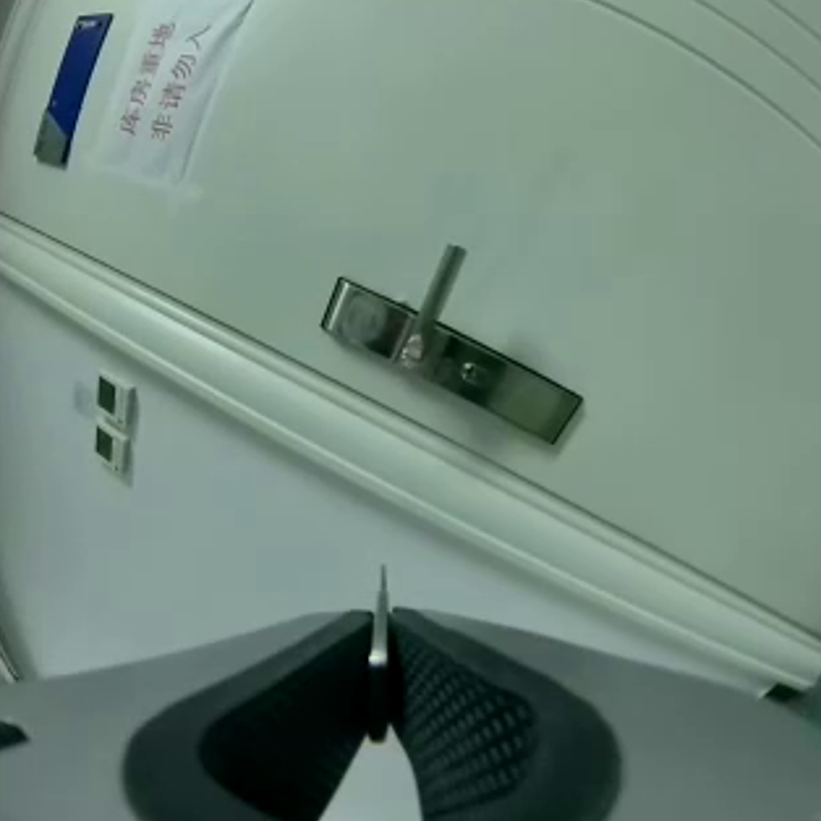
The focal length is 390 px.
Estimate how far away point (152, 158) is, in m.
0.473
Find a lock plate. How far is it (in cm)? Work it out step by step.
Pixel: (451, 359)
Endpoints: (329, 301), (569, 423)
Apparent span = sqrt((569 - 329)^2 + (423 - 301)^2) = 269 px
Real span ≈ 32.6 cm
Depth = focal length * real span / apparent span = 390 * 32.6 / 269 = 47.3 cm
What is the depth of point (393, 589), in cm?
60.6
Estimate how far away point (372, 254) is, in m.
0.450
